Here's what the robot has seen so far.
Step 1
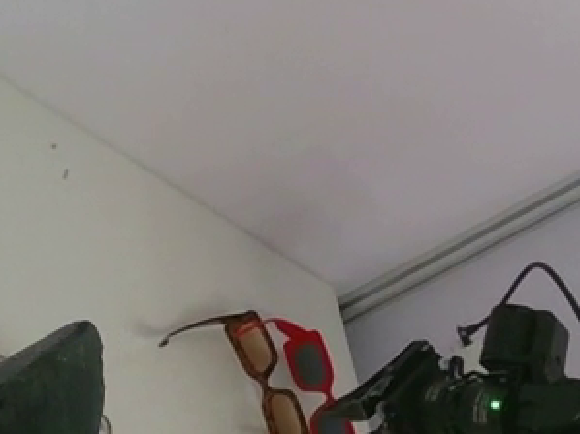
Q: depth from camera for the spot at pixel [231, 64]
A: roughly 0.772m
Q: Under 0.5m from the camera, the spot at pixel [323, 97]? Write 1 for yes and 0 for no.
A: 0
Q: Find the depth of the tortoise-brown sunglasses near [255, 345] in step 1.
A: roughly 0.822m
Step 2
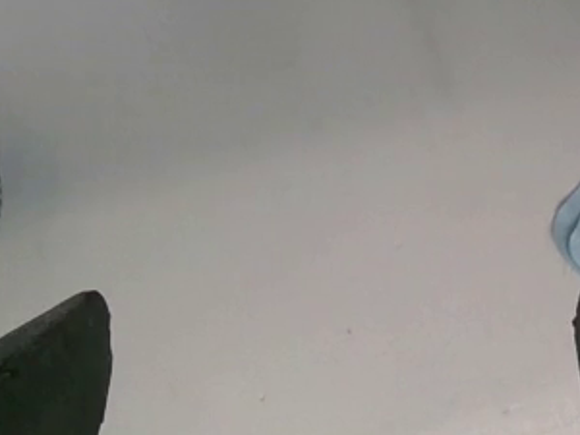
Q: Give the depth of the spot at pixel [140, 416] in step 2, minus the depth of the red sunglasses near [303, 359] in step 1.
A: -0.610m
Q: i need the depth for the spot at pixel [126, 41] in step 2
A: roughly 0.285m
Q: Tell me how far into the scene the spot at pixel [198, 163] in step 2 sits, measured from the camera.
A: roughly 0.286m
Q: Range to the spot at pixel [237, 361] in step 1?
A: roughly 0.832m
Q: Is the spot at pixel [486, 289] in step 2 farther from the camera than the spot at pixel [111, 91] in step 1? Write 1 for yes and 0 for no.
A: 0
